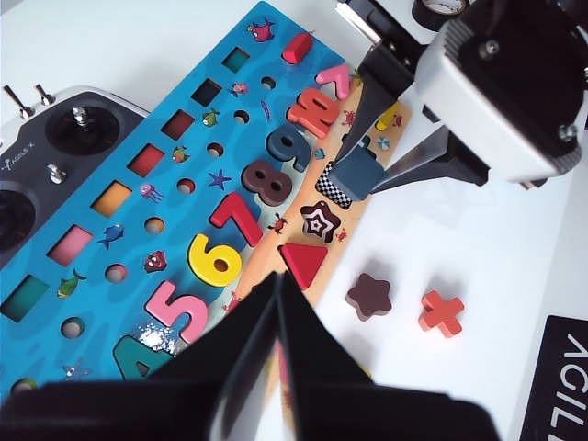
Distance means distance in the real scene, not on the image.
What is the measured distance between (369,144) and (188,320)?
0.213 metres

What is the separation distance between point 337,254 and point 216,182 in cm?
11.7

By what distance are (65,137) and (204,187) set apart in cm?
10.0

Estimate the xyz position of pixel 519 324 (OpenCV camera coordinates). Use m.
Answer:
(0.184, 0.087, 0.354)

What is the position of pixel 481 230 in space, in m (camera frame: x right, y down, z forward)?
(0.170, 0.008, 0.395)

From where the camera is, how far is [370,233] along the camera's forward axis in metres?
0.379

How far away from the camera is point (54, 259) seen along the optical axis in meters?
0.252

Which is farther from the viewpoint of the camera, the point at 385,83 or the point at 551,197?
the point at 551,197

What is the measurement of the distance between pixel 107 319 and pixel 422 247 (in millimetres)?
262

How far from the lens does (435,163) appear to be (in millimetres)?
253

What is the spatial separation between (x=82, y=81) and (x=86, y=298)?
0.245 meters

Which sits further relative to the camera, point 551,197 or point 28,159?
point 551,197

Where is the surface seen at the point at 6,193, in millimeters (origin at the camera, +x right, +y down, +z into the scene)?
(-184, -18, 261)

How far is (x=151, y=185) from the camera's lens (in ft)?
0.950

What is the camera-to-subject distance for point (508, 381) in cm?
32.9

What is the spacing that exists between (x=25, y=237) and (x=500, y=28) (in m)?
0.273

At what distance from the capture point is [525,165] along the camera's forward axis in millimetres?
164

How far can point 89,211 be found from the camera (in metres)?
0.267

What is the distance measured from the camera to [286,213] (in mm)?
326

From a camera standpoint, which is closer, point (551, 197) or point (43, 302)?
point (43, 302)

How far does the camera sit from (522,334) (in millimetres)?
349
